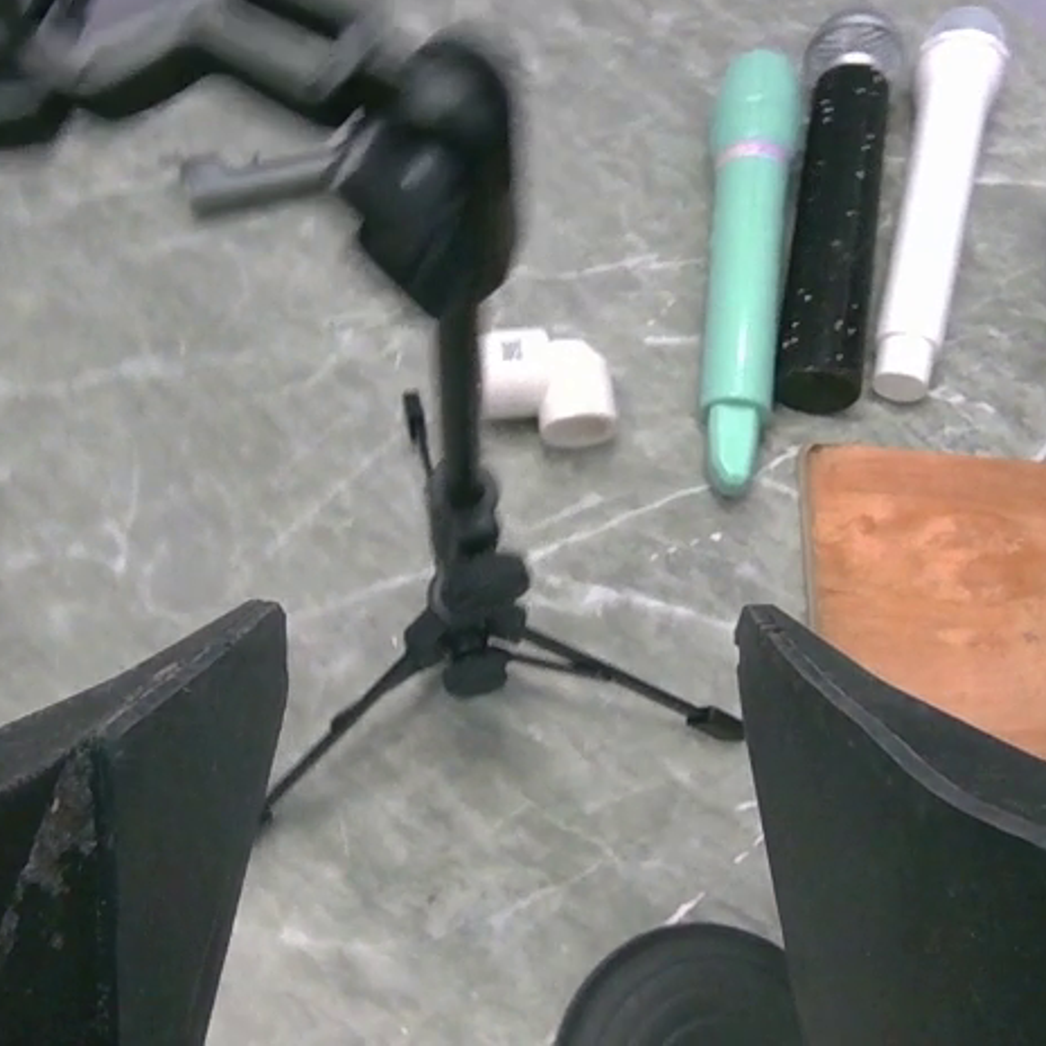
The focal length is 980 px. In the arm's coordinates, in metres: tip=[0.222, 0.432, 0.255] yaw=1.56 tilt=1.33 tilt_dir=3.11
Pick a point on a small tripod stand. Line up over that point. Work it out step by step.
Small tripod stand: at (418, 167)
Spot straight below the gripper: (497, 833)
Gap right in the picture ≈ -0.012 m
Gap up in the picture ≈ 0.046 m
Picture right, in the arm's axes = (cos(yaw), sin(yaw)) = (cos(1.56), sin(1.56)) = (0.011, 1.000)
Picture up, in the arm's axes = (-sin(yaw), cos(yaw)) = (-1.000, 0.011)
Move = gap right × picture right + gap up × picture up = -0.012 × (0.011, 1.000) + 0.046 × (-1.000, 0.011) = (-0.046, -0.011) m
New position = tip + move = (0.222, 0.432) + (-0.046, -0.011) = (0.176, 0.421) m
Length of the move = √((-0.046)² + (-0.011)²) = 0.047 m
Lined up already (within 0.02 m)? 0.047 ≥ 0.02, so no
